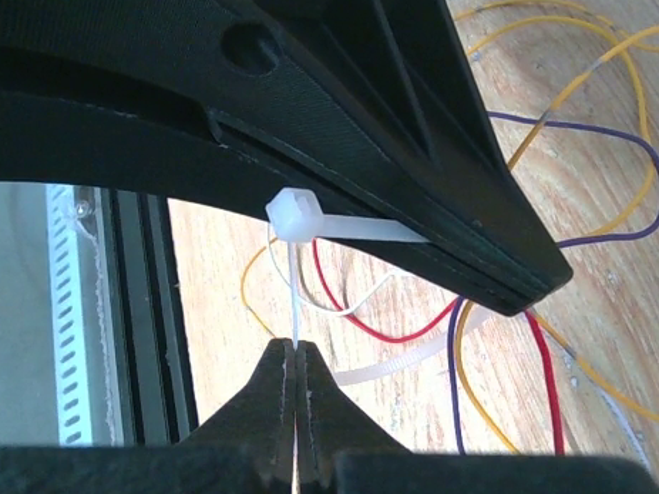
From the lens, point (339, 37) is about 5 in away.
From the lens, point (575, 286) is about 8 in away.
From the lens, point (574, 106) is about 8 in away.
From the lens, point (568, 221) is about 8 in away.
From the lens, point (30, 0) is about 3 in away.
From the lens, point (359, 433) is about 3 in away.
